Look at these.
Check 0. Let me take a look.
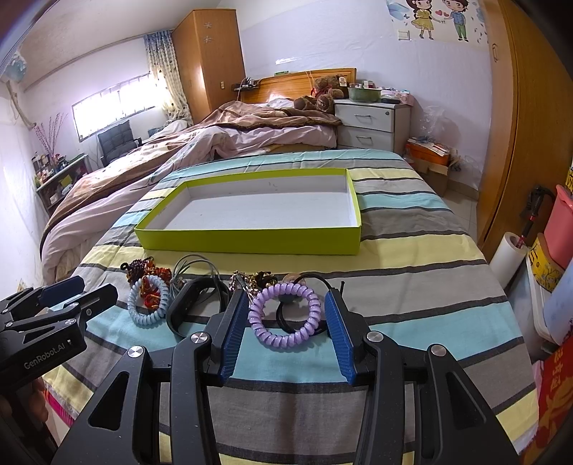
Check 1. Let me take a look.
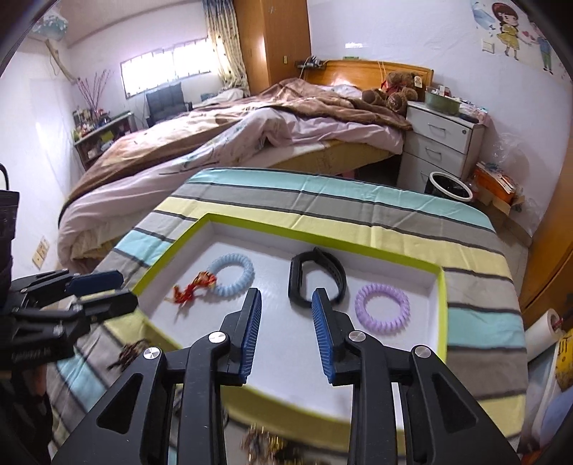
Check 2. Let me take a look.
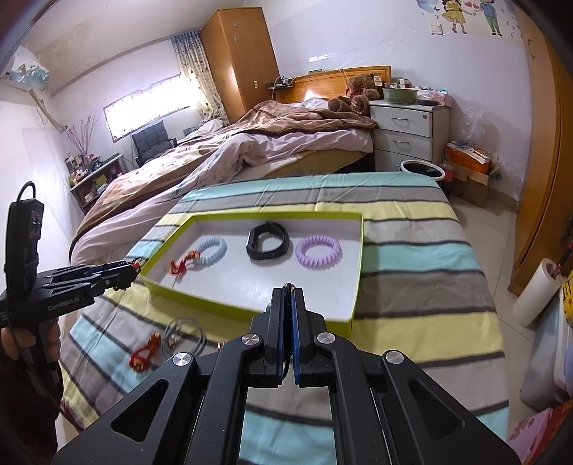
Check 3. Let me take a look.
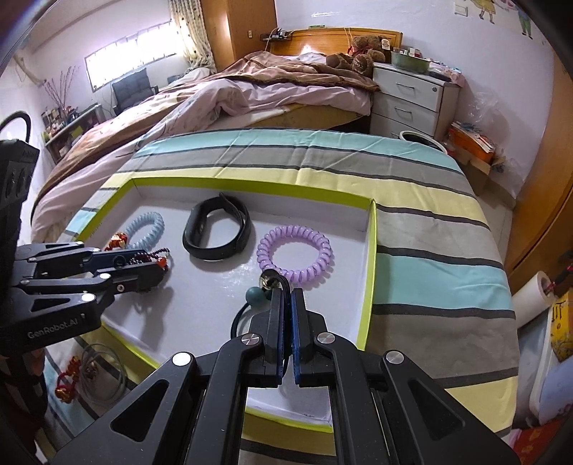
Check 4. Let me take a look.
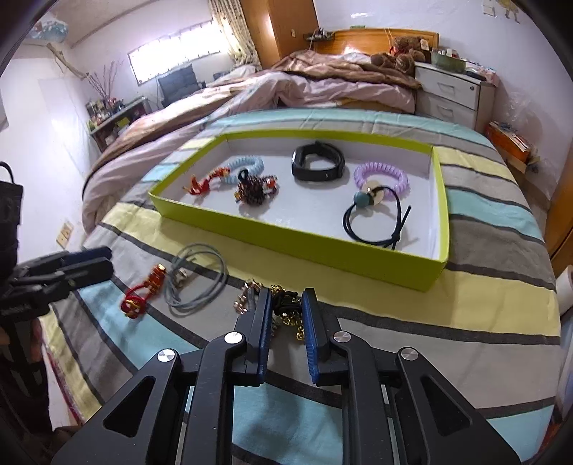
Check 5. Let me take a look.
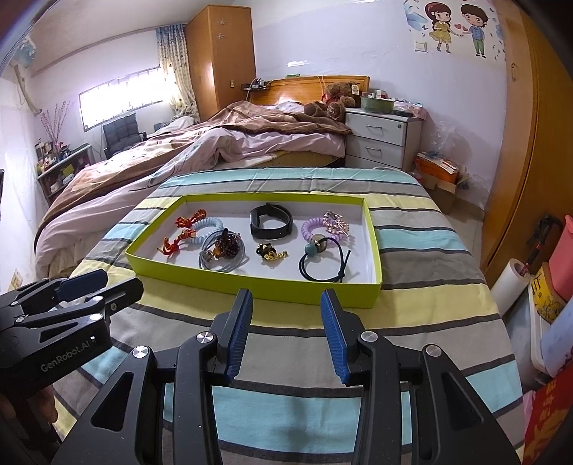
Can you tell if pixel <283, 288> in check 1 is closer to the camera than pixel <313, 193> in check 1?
yes
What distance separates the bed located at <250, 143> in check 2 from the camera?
861 mm
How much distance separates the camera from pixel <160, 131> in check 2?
2173 mm
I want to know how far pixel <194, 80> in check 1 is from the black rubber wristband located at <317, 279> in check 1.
2973 mm
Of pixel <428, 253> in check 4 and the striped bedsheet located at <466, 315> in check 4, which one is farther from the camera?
pixel <428, 253> in check 4
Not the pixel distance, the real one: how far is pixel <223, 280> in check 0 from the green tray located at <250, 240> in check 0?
48 mm
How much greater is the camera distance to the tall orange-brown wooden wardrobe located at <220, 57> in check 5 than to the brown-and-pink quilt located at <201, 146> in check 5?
966 mm
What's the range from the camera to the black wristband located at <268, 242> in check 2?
303 mm
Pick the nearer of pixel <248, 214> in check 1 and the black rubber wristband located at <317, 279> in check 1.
the black rubber wristband located at <317, 279> in check 1
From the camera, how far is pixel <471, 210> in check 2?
969 mm
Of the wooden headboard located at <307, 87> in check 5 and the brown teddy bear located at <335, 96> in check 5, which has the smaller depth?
the brown teddy bear
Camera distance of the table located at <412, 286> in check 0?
171 mm
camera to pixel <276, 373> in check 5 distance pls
142 mm
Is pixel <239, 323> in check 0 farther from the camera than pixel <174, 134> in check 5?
no
